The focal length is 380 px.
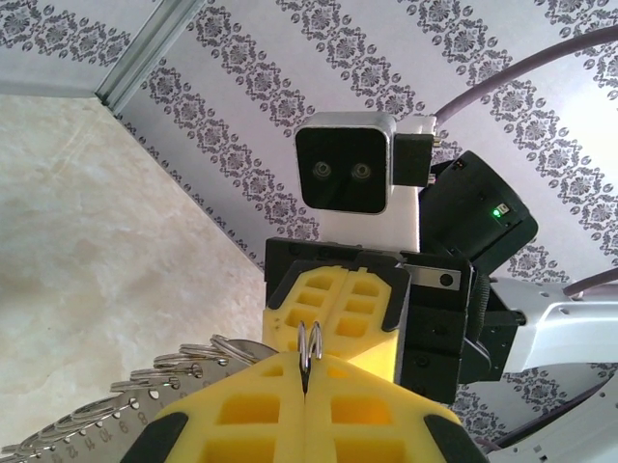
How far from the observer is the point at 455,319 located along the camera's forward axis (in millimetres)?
175

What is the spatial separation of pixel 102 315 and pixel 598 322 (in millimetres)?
413

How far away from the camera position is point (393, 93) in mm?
615

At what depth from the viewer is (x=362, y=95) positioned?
2.048 feet

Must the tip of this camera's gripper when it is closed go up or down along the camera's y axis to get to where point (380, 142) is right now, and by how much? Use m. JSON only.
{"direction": "up", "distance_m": 0.073}

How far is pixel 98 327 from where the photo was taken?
344 mm

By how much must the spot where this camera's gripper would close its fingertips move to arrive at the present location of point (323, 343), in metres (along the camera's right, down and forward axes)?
(0.006, 0.002, 0.032)

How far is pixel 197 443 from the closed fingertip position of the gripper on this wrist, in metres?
0.041

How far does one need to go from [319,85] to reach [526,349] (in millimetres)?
507

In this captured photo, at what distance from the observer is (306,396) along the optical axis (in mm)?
70

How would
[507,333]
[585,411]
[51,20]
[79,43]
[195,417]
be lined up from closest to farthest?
[195,417] → [507,333] → [585,411] → [51,20] → [79,43]

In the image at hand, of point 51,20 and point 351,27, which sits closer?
point 51,20

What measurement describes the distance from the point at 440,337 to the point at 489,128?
21.13 inches

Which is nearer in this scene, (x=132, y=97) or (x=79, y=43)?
(x=79, y=43)

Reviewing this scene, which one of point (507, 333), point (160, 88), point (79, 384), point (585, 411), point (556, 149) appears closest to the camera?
point (507, 333)

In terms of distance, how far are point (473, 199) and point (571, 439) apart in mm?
322

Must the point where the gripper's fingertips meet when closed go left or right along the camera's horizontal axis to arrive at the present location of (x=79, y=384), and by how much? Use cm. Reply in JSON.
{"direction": "left", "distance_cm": 17.8}

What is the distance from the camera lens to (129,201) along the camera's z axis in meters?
0.500

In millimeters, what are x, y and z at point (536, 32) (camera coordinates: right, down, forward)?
(347, -300, 557)

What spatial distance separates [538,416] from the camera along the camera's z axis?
748mm

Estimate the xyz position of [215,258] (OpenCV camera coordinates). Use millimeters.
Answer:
(-129, 36, 565)

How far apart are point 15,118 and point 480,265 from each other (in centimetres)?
51.6

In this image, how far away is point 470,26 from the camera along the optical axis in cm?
56.8

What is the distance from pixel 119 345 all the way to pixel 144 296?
72 millimetres

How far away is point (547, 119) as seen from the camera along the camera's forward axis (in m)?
0.589

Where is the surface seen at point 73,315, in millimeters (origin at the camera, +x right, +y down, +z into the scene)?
(-202, 72, 333)

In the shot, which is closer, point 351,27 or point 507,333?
point 507,333
